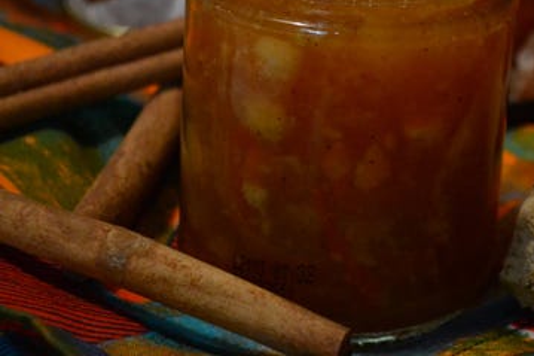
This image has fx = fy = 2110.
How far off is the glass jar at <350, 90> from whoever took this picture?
41 cm

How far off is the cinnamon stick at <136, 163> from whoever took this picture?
46 cm

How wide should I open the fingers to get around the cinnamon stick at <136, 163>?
1 cm

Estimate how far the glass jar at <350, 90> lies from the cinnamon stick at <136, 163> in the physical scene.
7 cm

